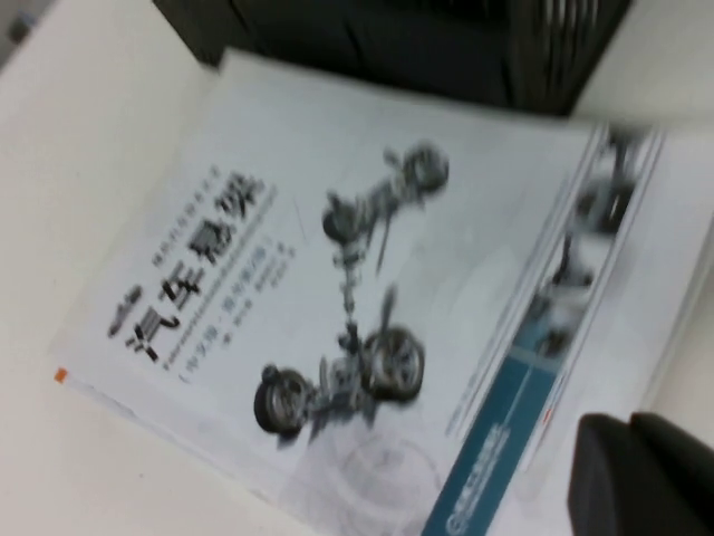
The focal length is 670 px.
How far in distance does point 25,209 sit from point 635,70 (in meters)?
0.39

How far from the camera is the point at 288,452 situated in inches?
10.90

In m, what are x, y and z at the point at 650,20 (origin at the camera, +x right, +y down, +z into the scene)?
(0.153, -0.135, 0.352)

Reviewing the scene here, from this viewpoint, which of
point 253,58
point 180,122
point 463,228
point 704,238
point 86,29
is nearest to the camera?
point 704,238

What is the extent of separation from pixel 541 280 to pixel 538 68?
0.318 ft

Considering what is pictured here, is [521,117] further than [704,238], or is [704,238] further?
[521,117]

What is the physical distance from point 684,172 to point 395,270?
11.8 centimetres

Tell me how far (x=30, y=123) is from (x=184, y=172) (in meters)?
0.21

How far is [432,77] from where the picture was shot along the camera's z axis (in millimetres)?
314

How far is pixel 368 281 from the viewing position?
0.30 meters

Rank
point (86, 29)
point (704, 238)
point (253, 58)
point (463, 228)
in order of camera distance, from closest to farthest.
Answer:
point (704, 238) < point (463, 228) < point (253, 58) < point (86, 29)

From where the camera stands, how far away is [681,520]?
8.2 cm

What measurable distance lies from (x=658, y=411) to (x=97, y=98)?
0.41 m

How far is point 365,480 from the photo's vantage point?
0.859ft

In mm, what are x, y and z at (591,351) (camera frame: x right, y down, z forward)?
(87, 25, 249)

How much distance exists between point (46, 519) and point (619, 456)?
1.090ft

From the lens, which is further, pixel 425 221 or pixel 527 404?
pixel 425 221

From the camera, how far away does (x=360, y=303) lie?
294 millimetres

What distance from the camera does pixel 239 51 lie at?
15.99 inches

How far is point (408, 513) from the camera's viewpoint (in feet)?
0.83

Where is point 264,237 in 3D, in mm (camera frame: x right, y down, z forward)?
(-43, -22, 325)

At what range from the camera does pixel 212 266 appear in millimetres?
327

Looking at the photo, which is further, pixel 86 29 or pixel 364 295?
pixel 86 29
